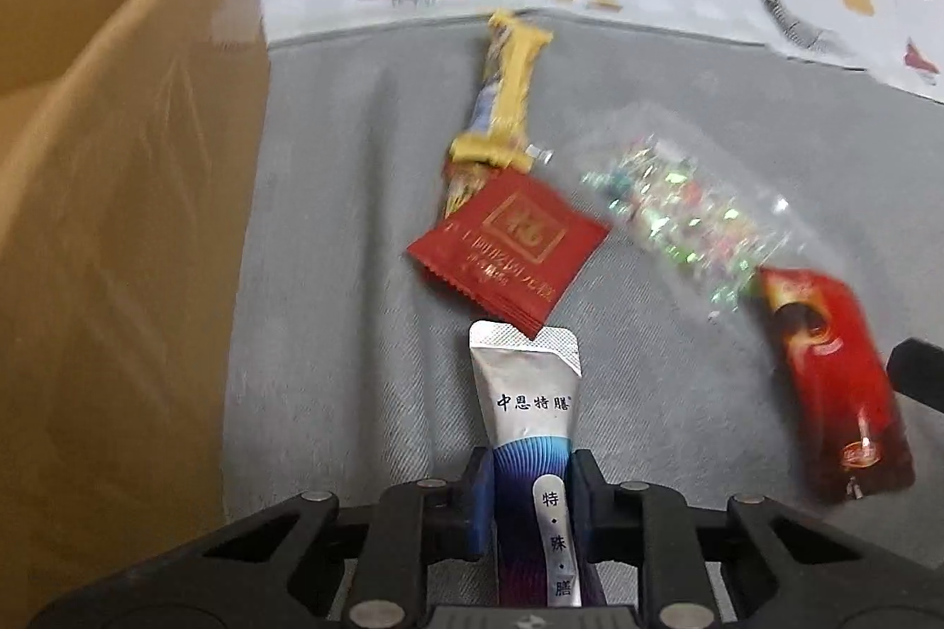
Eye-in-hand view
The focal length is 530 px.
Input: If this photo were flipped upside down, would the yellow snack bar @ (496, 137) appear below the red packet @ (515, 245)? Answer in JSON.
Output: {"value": "yes"}
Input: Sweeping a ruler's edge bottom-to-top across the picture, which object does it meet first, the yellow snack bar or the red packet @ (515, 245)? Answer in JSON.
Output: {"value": "the red packet"}
